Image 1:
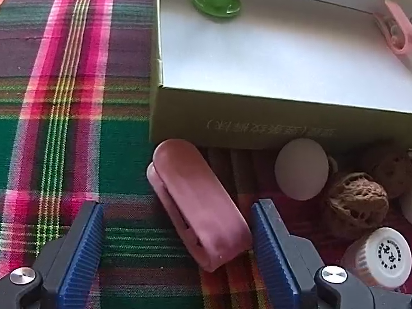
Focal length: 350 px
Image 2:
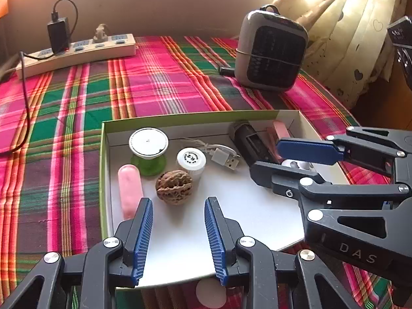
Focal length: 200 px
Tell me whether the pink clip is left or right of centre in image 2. left
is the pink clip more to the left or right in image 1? right
